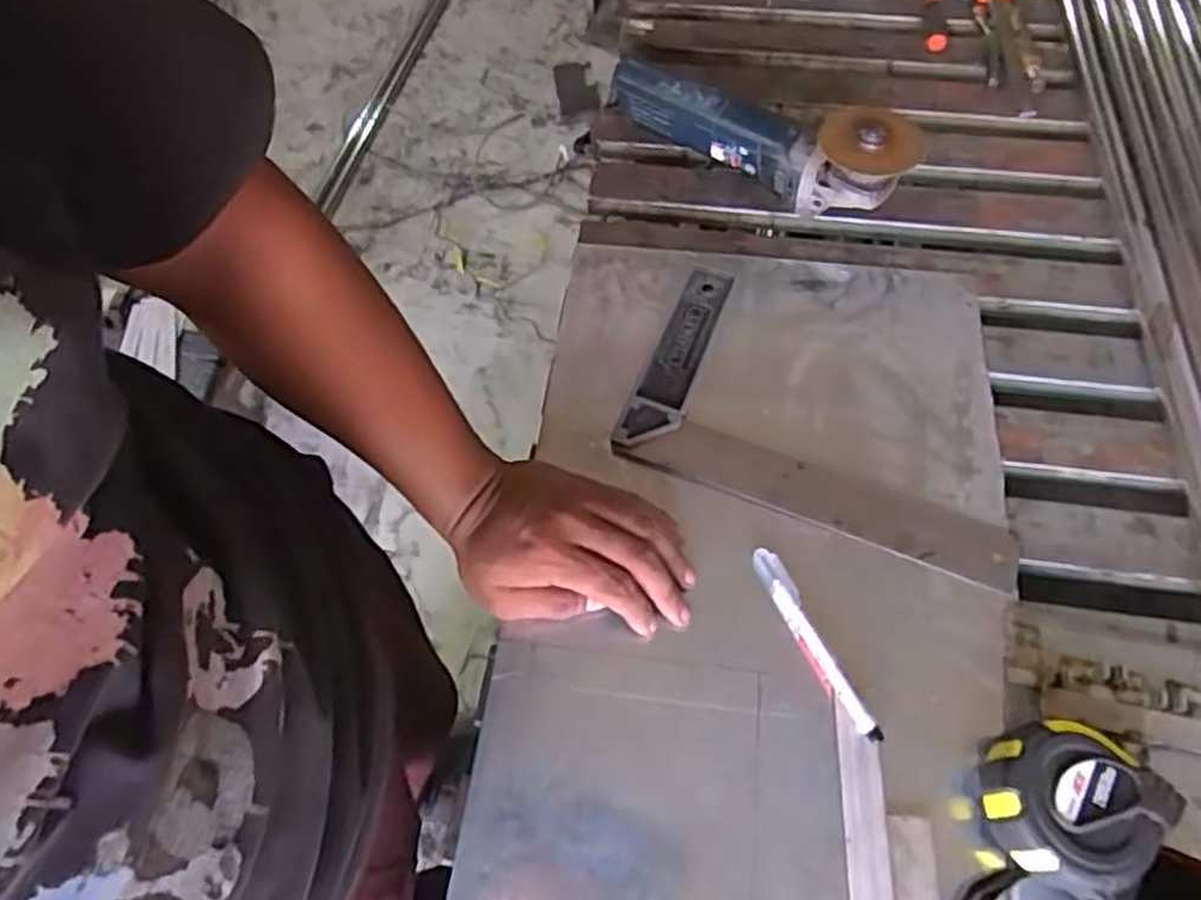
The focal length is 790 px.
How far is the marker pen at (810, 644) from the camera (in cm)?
51.9
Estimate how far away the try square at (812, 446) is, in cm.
60.0
